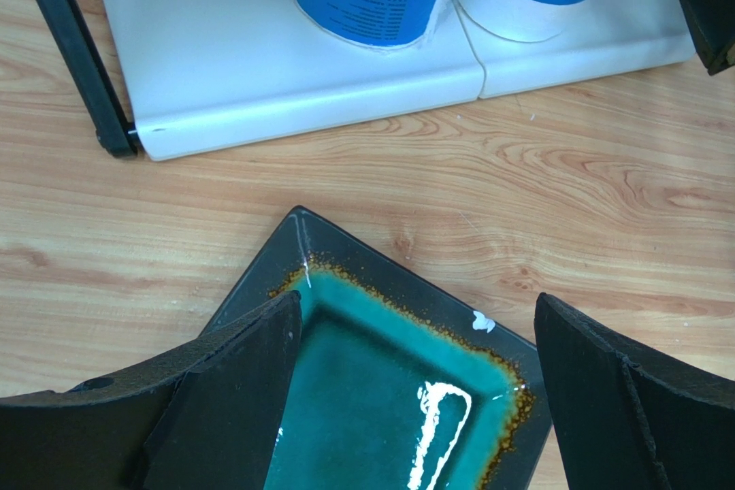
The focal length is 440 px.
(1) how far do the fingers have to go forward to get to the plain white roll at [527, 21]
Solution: 11.0 in
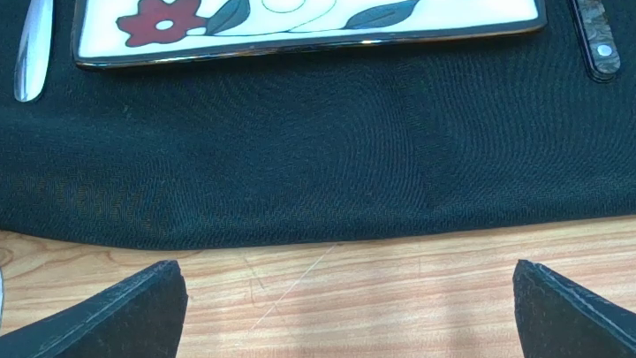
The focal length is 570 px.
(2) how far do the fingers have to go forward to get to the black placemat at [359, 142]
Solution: 3.5 in
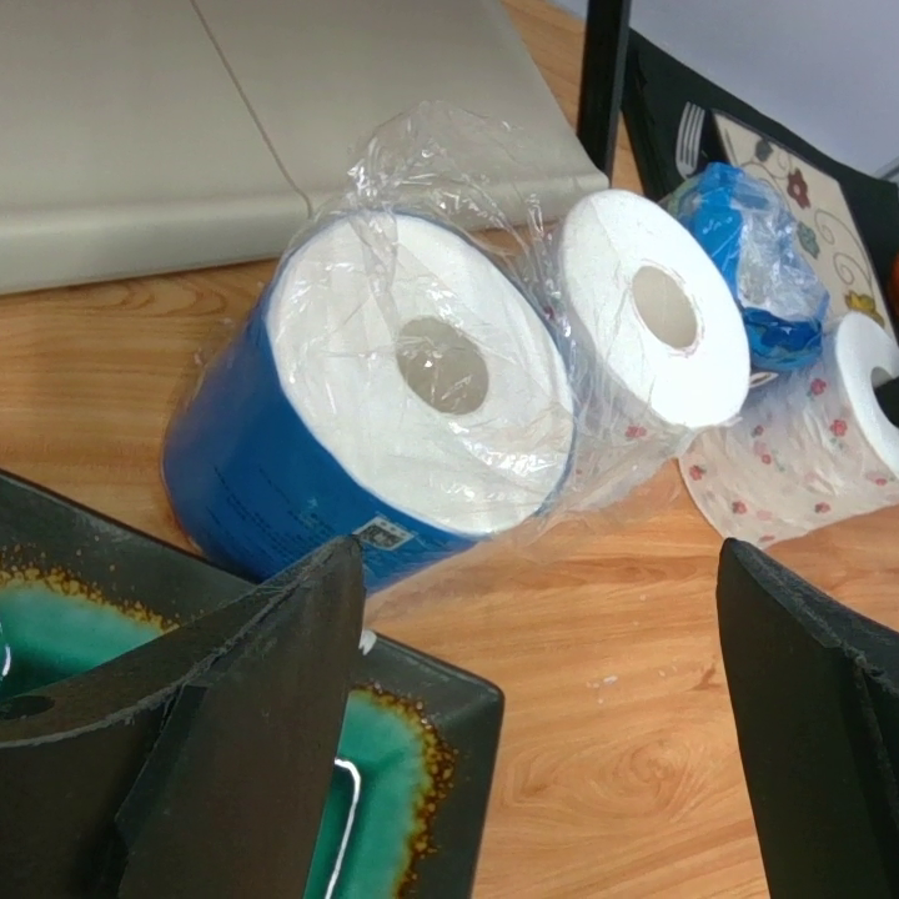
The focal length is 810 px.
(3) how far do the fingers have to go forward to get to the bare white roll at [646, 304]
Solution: 7.0 in
